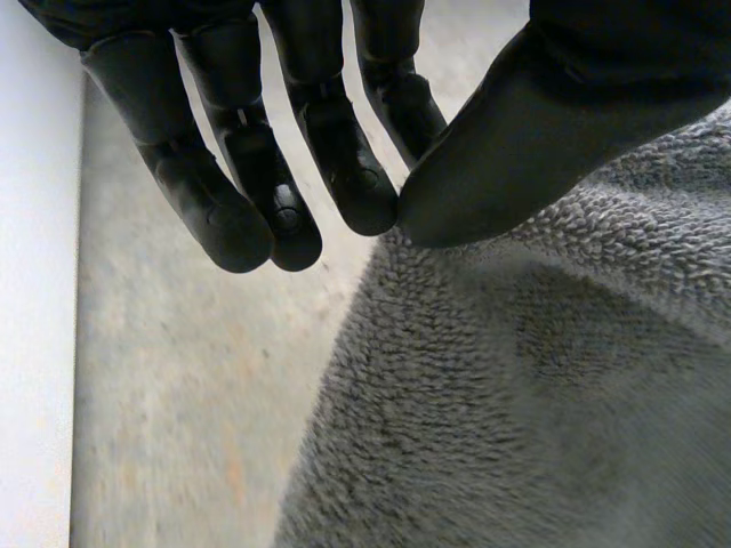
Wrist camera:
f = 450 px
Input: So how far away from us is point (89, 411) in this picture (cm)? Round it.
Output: About 67 centimeters.
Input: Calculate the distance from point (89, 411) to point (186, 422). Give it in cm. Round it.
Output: My estimate is 16 centimeters.
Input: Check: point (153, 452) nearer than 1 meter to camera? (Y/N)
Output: Y
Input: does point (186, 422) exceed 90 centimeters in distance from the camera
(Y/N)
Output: N
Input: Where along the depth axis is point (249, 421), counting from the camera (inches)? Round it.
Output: Maybe 25 inches.
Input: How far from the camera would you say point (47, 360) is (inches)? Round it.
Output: The depth is 26 inches.
